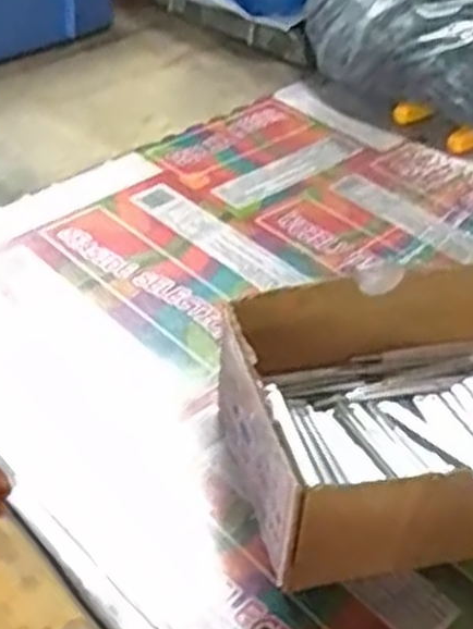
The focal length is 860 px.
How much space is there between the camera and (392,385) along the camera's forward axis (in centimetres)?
43.6

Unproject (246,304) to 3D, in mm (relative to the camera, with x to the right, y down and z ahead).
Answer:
(4, -4, 398)

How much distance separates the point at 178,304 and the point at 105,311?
0.141 ft

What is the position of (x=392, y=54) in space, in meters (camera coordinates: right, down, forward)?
(0.111, -0.187, 0.652)

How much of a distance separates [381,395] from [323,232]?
16.7 centimetres

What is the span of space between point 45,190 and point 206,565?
0.314m

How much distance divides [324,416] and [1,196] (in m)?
0.286

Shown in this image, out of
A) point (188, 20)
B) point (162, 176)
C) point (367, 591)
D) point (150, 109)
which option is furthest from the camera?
point (188, 20)

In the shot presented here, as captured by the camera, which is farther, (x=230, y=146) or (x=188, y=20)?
(x=188, y=20)

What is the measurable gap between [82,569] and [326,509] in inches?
4.33

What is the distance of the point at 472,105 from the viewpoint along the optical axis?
633 mm

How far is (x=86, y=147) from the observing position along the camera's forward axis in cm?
62.2

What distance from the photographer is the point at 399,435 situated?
0.415m

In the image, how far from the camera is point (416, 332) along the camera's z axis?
1.445ft

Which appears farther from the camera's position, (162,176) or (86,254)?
(162,176)

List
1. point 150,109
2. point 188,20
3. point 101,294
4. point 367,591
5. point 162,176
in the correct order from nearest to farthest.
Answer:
point 367,591
point 101,294
point 162,176
point 150,109
point 188,20

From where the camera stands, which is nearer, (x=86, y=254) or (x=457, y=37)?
(x=86, y=254)

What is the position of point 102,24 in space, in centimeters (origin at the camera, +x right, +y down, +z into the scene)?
(-12.1, -25.9, 78.0)

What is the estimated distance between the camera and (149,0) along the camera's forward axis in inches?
33.37

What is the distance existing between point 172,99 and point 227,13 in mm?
144

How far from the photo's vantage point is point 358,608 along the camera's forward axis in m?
0.357

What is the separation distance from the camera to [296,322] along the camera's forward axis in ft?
1.348

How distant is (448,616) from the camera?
1.173 feet
